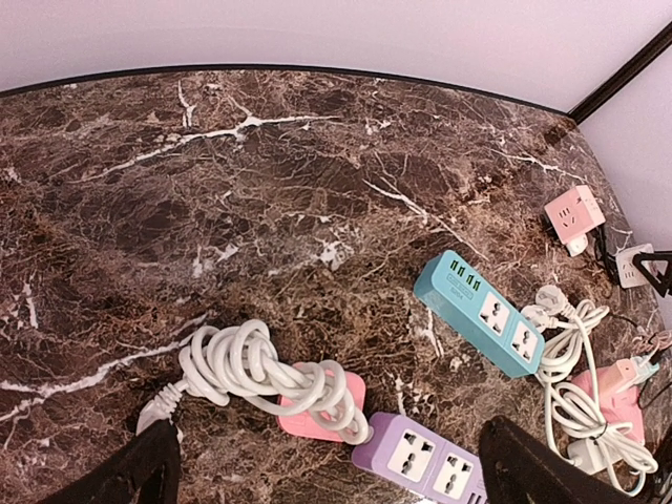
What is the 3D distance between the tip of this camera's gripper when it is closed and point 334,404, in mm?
137

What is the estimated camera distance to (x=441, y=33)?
0.424 m

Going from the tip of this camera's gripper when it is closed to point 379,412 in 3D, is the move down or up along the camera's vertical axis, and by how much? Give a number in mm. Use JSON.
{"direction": "down", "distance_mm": 68}

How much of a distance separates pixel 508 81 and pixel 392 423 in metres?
0.615

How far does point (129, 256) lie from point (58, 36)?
26.7cm

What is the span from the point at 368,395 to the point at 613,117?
0.859m

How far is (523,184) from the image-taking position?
18.63 inches

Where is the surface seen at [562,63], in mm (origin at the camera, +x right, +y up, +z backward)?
(455, 367, -527)

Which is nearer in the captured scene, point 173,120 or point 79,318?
point 79,318

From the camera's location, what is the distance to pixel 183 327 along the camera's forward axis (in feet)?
0.847

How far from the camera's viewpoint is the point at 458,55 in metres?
0.474

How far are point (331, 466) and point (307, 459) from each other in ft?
0.069

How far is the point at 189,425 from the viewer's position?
9.11 inches

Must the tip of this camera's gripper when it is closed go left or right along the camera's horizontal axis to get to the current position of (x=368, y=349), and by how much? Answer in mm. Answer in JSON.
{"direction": "right", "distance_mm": 33}

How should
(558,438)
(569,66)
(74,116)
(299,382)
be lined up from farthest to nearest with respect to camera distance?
(569,66) > (558,438) > (74,116) > (299,382)

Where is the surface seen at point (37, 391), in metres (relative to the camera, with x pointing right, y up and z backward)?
(-0.220, -0.104, -0.198)

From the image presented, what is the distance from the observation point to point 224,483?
0.222 metres

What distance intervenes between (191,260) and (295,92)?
23.4 cm

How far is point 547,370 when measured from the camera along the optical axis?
31.8 centimetres

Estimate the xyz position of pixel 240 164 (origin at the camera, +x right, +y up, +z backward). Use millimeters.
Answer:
(-82, 85, -330)

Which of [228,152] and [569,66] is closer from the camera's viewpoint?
[228,152]

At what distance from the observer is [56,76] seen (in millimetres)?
304

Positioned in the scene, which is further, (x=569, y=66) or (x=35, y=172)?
(x=569, y=66)

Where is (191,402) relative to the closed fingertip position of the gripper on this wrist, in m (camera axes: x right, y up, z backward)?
(-0.103, -0.056, -0.146)

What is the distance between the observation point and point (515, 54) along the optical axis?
1.595 ft

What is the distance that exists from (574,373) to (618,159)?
596 mm

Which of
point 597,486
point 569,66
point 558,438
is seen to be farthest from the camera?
point 569,66
